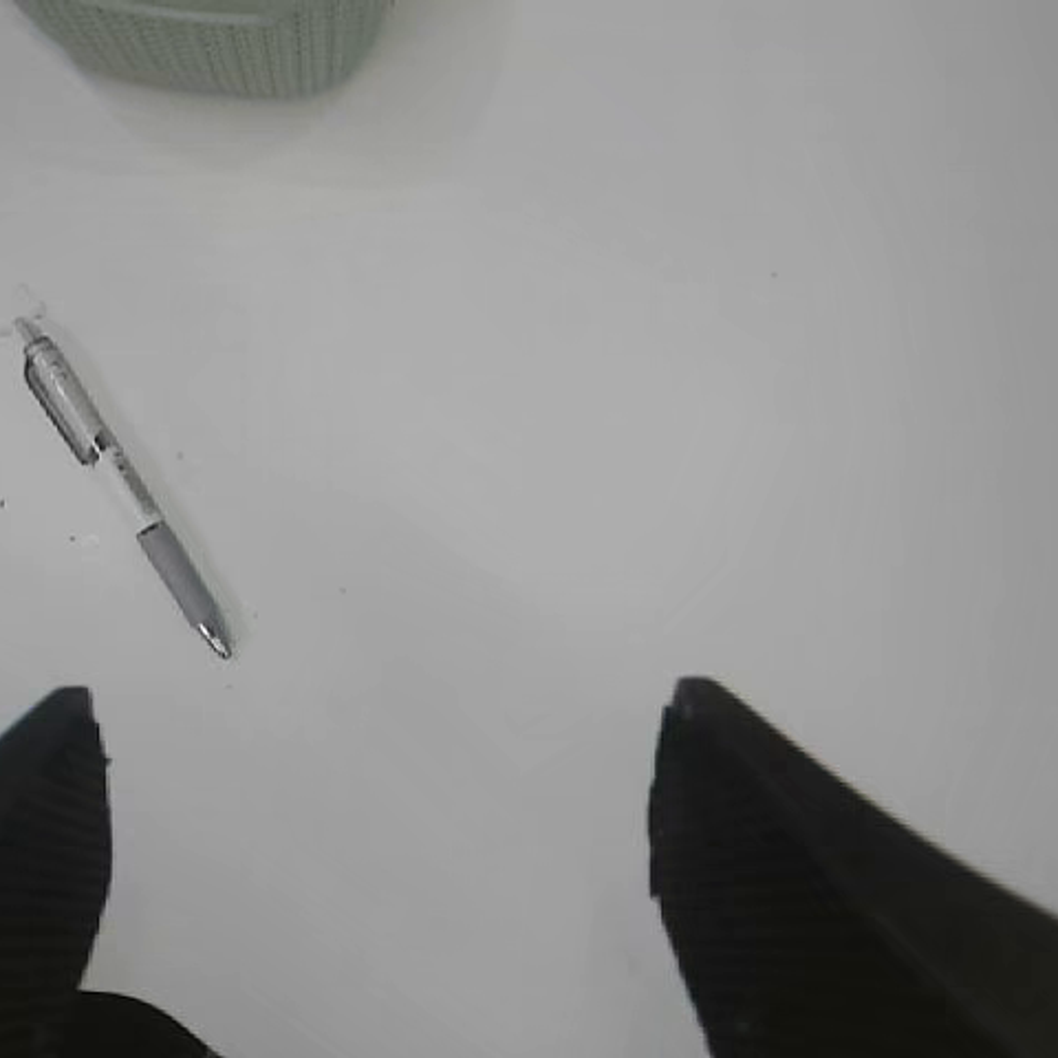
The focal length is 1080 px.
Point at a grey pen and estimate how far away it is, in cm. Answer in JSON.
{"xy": [51, 375], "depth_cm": 40.5}
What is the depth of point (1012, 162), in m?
0.425
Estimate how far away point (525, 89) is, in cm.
42.9
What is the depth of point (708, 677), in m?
0.400
